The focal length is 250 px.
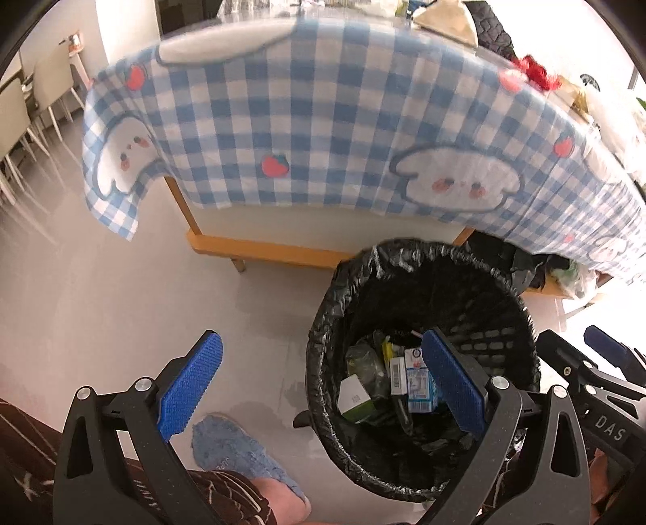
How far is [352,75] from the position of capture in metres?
0.117

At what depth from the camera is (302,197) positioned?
21.8 cm

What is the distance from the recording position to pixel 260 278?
525 mm

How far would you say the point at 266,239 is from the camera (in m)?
0.351

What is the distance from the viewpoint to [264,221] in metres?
0.313

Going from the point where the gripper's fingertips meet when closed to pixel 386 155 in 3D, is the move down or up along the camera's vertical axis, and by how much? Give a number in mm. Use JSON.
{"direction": "up", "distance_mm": 117}

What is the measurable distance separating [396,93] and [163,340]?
0.572m

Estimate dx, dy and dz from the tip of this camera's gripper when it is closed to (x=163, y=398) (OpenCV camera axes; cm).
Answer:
(-4.9, 0.7, -7.3)

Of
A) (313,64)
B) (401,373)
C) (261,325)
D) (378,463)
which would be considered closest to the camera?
(313,64)

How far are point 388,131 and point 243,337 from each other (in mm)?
440

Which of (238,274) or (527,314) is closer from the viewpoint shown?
(527,314)

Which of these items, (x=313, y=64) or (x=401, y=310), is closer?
(x=313, y=64)

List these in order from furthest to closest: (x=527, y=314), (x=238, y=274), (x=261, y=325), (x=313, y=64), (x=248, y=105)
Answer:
(x=238, y=274) > (x=261, y=325) > (x=527, y=314) > (x=248, y=105) > (x=313, y=64)

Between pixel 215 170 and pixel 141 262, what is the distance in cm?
51.2

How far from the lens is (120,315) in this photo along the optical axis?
456 mm

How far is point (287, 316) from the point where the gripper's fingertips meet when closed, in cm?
37.1

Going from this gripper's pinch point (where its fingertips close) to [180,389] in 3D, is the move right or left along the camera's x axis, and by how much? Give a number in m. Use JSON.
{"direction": "left", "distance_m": 0.047}

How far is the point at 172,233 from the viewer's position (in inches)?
22.48

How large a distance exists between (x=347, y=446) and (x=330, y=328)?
0.372ft

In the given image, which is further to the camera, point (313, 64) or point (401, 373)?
point (401, 373)

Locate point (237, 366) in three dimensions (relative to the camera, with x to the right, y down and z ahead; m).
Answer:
(-0.161, 0.195, 0.434)

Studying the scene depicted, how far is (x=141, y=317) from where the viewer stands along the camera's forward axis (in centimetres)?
46.2

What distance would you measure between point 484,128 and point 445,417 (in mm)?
368

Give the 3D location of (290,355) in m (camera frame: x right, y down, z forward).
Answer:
(-0.058, 0.173, 0.451)

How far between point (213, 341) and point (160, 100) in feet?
0.574

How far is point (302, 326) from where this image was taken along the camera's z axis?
1.577 feet

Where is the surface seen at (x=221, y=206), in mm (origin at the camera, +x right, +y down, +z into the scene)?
(-96, -58, 224)
